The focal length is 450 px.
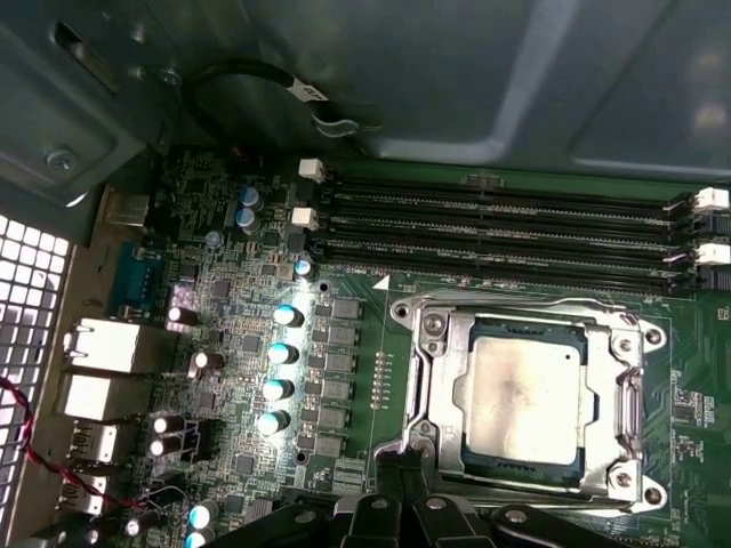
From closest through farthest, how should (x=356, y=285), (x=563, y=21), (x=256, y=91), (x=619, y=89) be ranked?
1. (x=563, y=21)
2. (x=619, y=89)
3. (x=256, y=91)
4. (x=356, y=285)

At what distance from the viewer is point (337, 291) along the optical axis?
18.3 centimetres

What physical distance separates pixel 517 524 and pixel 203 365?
0.399 ft

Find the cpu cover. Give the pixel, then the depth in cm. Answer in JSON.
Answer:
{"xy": [528, 314], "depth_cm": 17.1}

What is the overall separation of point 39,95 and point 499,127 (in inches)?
5.56

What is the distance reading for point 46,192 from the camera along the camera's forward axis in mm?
139

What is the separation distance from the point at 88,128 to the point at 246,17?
55mm

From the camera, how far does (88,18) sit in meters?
0.117

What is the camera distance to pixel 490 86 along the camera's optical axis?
0.144 meters

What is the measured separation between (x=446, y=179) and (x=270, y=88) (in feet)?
0.254

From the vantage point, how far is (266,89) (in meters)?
0.155

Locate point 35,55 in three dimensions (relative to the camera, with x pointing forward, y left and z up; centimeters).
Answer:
(10.7, 7.8, 5.4)

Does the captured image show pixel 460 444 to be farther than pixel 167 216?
No

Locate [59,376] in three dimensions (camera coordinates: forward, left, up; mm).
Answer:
(156, 106, -33)

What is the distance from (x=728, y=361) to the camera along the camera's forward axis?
0.164m

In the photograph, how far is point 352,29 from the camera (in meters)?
0.127

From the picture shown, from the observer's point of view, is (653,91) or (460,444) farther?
(460,444)

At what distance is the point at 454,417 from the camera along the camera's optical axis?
16.3 cm
